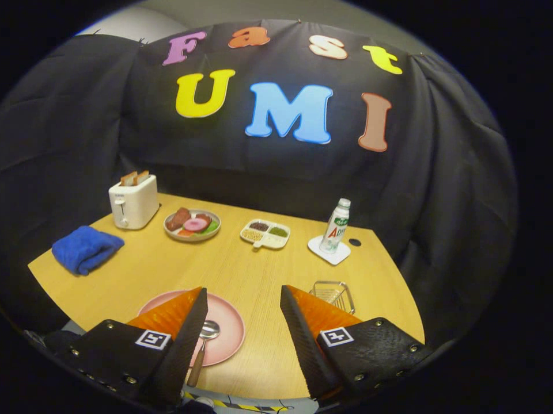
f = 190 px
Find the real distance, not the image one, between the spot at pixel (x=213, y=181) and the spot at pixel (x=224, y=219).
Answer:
Around 26.3 centimeters.
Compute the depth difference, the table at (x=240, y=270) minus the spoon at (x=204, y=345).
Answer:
22.4 centimeters farther.
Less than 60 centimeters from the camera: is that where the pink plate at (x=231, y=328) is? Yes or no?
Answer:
yes
